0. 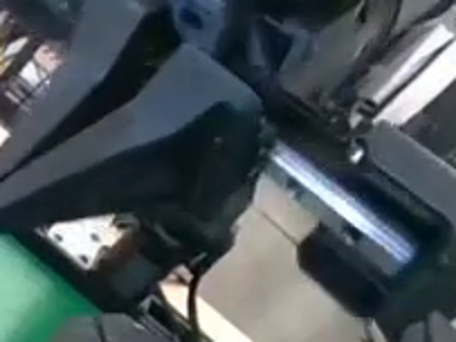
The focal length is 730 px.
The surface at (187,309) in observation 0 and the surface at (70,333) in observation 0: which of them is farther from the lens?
surface at (187,309) in observation 0
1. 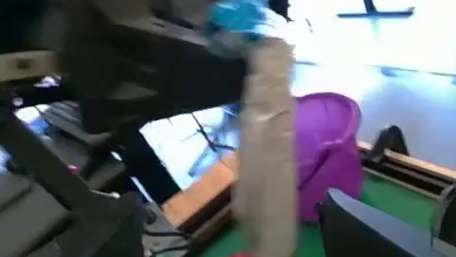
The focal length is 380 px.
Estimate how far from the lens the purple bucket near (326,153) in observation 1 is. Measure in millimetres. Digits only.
437
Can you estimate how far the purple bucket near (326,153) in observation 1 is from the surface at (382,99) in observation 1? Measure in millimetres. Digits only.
1988
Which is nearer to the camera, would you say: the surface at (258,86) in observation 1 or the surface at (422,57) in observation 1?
surface at (258,86) in observation 1
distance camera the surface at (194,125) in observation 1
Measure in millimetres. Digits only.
2581
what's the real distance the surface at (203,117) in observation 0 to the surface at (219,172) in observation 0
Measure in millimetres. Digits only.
21
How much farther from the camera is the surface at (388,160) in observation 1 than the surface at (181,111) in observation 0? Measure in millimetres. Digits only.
359
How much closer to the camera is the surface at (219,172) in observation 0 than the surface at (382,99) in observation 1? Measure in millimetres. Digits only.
2040
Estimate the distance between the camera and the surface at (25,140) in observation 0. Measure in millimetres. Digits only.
197
